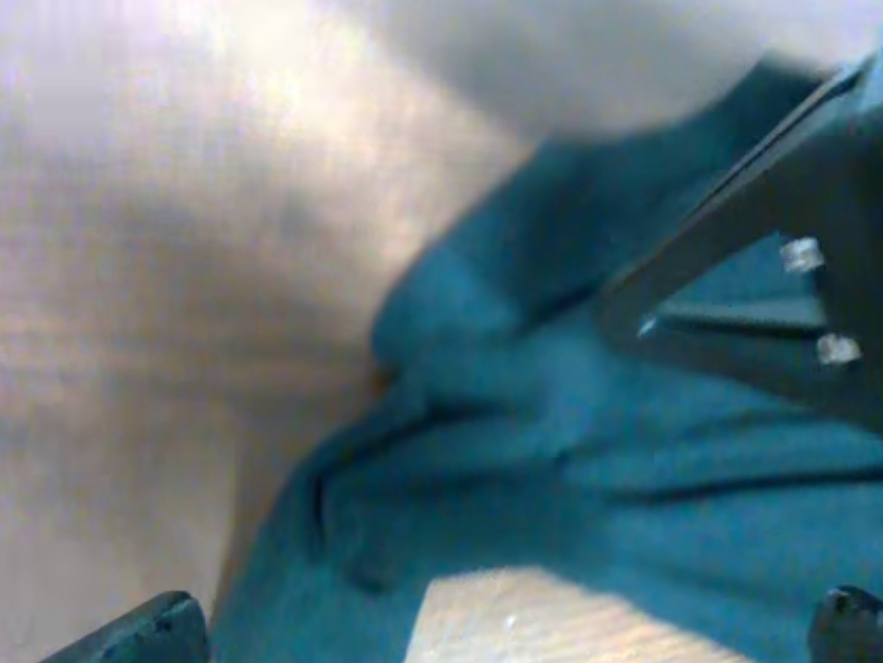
After going 0.2 meters forward, am I still short of the dark cloth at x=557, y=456? nope
How far does the dark cloth sit to either side of the jaws, in meters? 0.017 meters right
